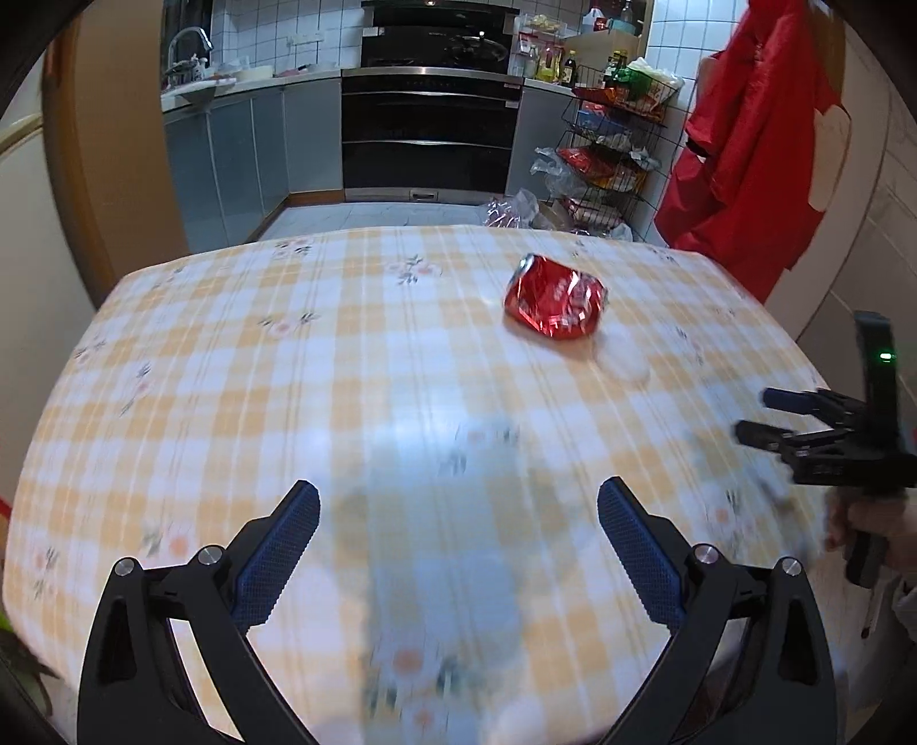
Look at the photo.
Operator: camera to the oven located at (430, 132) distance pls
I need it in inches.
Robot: roughly 59.2 in
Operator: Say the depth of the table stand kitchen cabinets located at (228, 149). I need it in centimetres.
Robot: roughly 92.2 cm
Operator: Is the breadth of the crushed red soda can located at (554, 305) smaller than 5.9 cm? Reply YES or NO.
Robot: NO
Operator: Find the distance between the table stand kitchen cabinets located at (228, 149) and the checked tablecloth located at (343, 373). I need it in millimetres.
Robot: roughly 1332 mm
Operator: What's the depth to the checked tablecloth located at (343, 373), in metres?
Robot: roughly 0.290 m
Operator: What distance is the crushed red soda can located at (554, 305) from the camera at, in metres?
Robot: roughly 0.336 m
